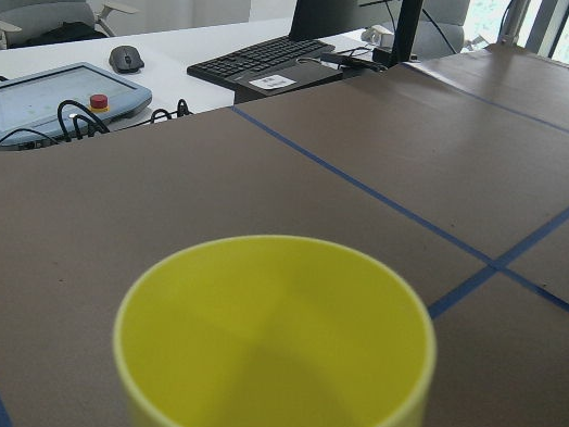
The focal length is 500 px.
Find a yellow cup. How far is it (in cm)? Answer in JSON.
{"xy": [254, 334], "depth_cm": 15.8}
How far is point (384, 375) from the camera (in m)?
0.135
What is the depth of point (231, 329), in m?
0.155
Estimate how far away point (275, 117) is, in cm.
69.1
